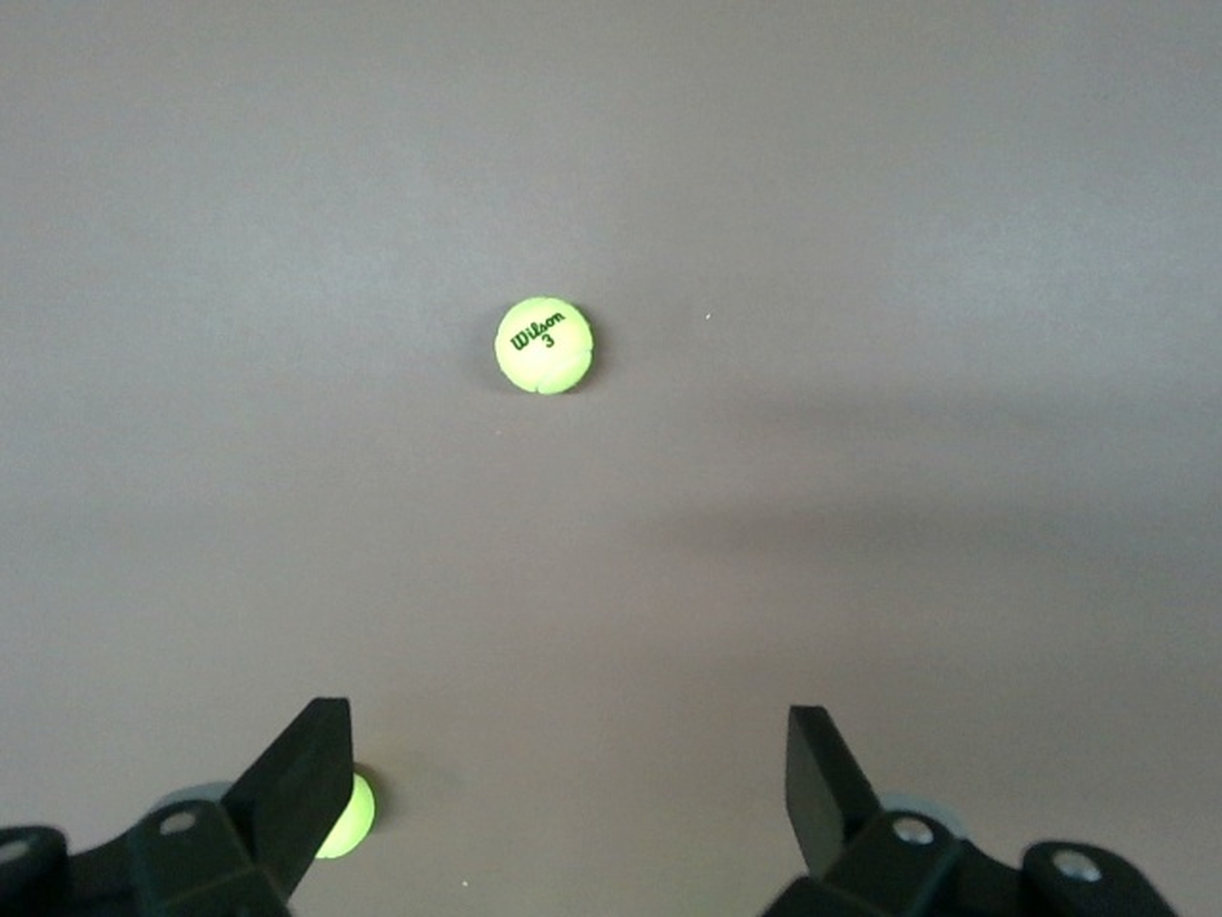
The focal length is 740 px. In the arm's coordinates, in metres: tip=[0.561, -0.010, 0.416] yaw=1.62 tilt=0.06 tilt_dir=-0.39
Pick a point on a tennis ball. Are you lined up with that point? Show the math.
Tennis ball: pixel (545, 342)
Where the gripper would land: (616, 472)
Offset right in the picture ≈ -0.044 m
Offset up in the picture ≈ 0.099 m
Picture right, in the arm's axes = (cos(yaw), sin(yaw)) = (cos(1.62), sin(1.62)) = (-0.049, 0.999)
Picture up, in the arm's axes = (-sin(yaw), cos(yaw)) = (-0.999, -0.049)
Move = offset right * picture right + offset up * picture up = -0.044 * (-0.049, 0.999) + 0.099 * (-0.999, -0.049) = (-0.097, -0.049) m
Target = tip + move = (0.561, -0.010) + (-0.097, -0.049) = (0.464, -0.059) m
Length of the move = sqrt((-0.097)^2 + (-0.049)^2) = 0.109 m
Lined up (within 0.02 m)? 0.109 >= 0.02, so no
